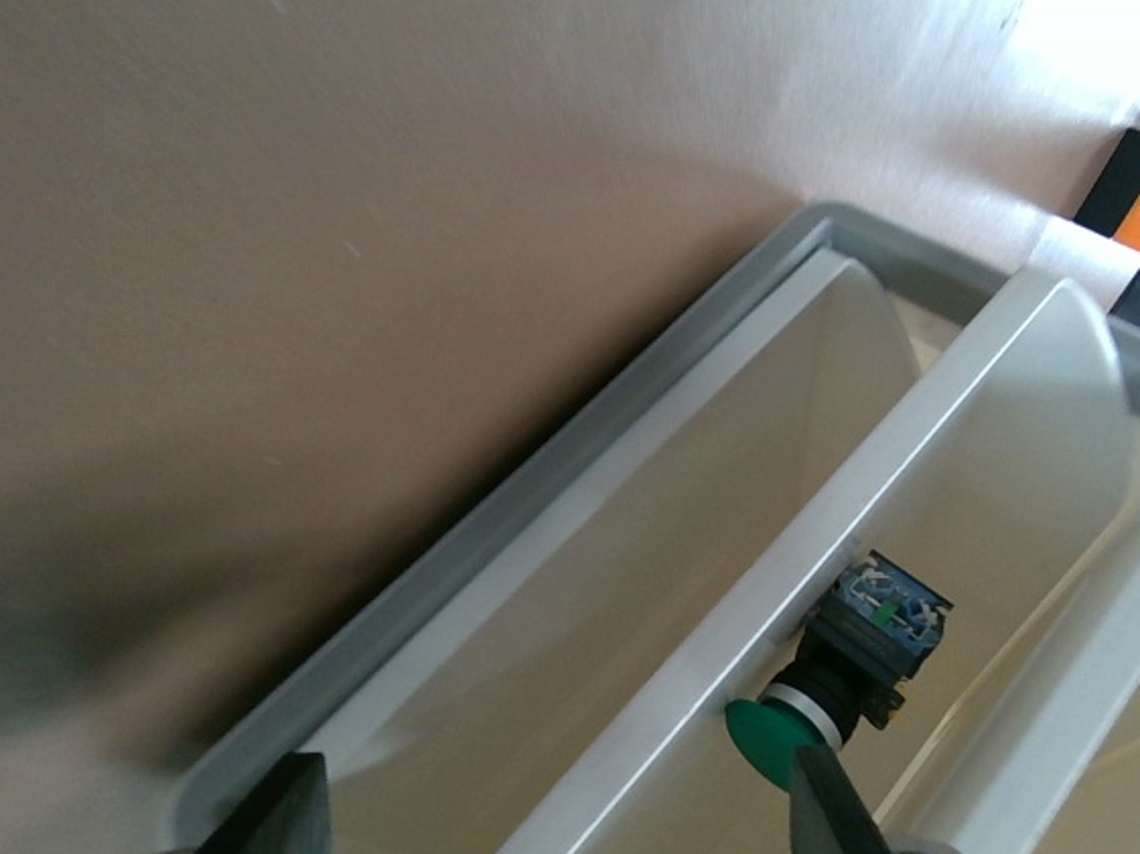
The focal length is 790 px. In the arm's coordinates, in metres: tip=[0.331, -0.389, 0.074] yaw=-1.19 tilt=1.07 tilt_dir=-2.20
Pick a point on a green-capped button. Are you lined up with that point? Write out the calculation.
Green-capped button: pixel (834, 688)
Where the gripper would land if lowered straight down: (563, 766)
Error right in the image ≈ 0.081 m
Error up in the image ≈ -0.057 m (as if seen from straight overhead; perspective puts the point's pixel above the landing spot)
Image right, in the arm's axes = (cos(yaw), sin(yaw)) = (cos(-1.19), sin(-1.19)) = (0.372, -0.928)
Image up, in the arm's axes = (-sin(yaw), cos(yaw)) = (0.928, 0.372)
Move = error right × image right + error up × image up = 0.081 × (0.372, -0.928) + (-0.057) × (0.928, 0.372) = (-0.023, -0.096) m
Goal = tip + move = (0.331, -0.389) + (-0.023, -0.096) = (0.308, -0.485) m
Distance to move = √((-0.023)² + (-0.096)²) = 0.099 m
Lined up (within 0.02 m)? 0.099 ≥ 0.02, so no
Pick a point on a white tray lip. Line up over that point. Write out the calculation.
White tray lip: pixel (769, 623)
Where the gripper would land if lowered straight down: (563, 766)
Error right in the image ≈ 0.055 m
Error up in the image ≈ 0.003 m
Image right, in the arm's axes = (cos(yaw), sin(yaw)) = (cos(-1.19), sin(-1.19)) = (0.372, -0.928)
Image up, in the arm's axes = (-sin(yaw), cos(yaw)) = (0.928, 0.372)
Move = error right × image right + error up × image up = 0.055 × (0.372, -0.928) + 0.003 × (0.928, 0.372) = (0.023, -0.050) m
Goal = tip + move = (0.331, -0.389) + (0.023, -0.050) = (0.354, -0.439) m
Distance to move = √(0.023² + (-0.050)²) = 0.055 m
Lined up before the move (within 0.02 m)? 0.055 ≥ 0.02, so no
